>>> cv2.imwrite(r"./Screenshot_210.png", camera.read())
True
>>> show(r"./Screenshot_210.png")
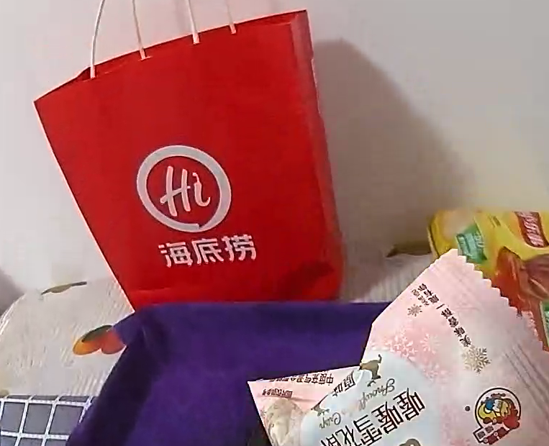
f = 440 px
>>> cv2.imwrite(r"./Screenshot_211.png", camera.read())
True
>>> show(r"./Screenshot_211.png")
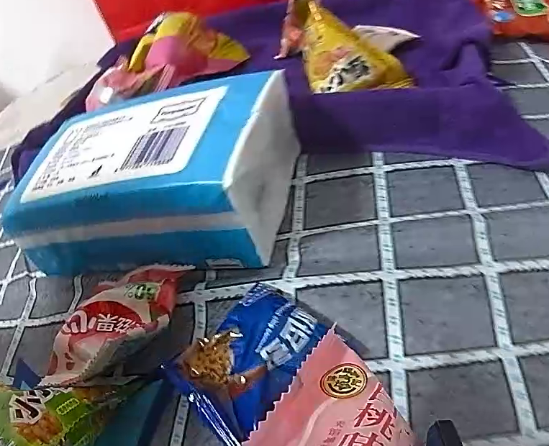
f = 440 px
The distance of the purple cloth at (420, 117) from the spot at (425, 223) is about 61 millimetres.
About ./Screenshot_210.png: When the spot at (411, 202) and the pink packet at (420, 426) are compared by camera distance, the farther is the spot at (411, 202).
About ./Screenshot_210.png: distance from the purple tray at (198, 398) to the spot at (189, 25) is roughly 364 millimetres
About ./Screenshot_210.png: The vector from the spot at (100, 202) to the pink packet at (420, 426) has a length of 379 millimetres.
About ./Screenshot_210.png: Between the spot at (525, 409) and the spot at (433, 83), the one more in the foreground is the spot at (525, 409).
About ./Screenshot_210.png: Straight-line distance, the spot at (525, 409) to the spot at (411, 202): 439 millimetres.
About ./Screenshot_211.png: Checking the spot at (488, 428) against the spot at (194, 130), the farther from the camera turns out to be the spot at (194, 130).
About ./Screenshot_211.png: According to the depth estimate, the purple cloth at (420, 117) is 219 millimetres from the camera.
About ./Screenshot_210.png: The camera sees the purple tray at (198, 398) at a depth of 363 millimetres.
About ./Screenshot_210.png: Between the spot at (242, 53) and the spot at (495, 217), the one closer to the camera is the spot at (242, 53).
